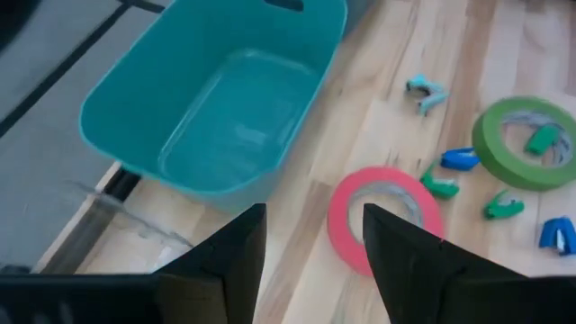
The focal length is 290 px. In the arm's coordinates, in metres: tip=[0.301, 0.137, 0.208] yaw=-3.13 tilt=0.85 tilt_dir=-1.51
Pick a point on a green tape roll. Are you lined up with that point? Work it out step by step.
Green tape roll: pixel (528, 111)
Spot straight below the gripper: (311, 284)
Gap right in the picture: about 0.278 m
Gap up in the picture: about 0.198 m
Picture right, in the arm's axes = (cos(yaw), sin(yaw)) = (cos(-3.13), sin(-3.13)) = (-1.000, -0.012)
Picture up, in the arm's axes = (-sin(yaw), cos(yaw)) = (0.012, -1.000)
Move = gap right * picture right + gap up * picture up = 0.278 * (-1.000, -0.012) + 0.198 * (0.012, -1.000) = (-0.276, -0.201) m
Target = tip + move = (0.301, 0.137) + (-0.276, -0.201) = (0.025, -0.064) m
Length of the move = sqrt((-0.276)^2 + (-0.201)^2) = 0.341 m
Lined up (within 0.02 m)? 0.341 >= 0.02, so no
